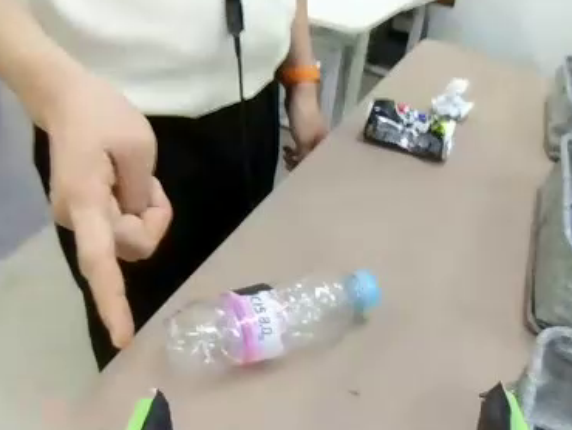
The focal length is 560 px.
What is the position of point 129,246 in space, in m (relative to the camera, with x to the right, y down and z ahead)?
(-0.096, 0.018, 0.333)

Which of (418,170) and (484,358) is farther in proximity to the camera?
(418,170)

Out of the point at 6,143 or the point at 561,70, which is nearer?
the point at 561,70

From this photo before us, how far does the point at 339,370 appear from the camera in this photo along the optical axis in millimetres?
415

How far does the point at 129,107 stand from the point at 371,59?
345.1 centimetres

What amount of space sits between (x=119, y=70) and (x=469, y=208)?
1.326 feet

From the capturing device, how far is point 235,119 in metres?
0.649

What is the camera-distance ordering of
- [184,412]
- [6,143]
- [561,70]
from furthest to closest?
[6,143] > [561,70] > [184,412]

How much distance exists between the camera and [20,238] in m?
1.840

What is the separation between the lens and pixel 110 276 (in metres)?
0.292

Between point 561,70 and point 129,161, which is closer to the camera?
point 129,161

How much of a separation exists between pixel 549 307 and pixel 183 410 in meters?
0.314

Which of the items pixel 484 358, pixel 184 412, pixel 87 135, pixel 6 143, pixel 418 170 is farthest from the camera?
pixel 6 143

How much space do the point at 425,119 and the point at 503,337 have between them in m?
0.325

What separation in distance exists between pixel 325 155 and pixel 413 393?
34.0 centimetres

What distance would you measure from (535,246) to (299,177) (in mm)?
270

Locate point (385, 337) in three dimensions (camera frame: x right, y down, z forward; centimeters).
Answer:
(8.2, 10.0, 44.5)

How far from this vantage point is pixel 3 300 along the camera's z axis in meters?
1.592

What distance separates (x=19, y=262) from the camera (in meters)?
1.728

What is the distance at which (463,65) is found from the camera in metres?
0.994

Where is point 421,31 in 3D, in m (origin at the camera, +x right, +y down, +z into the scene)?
(0.828, -1.144, 3.285)

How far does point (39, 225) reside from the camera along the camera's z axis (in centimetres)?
190.6

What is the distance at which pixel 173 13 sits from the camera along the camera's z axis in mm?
518
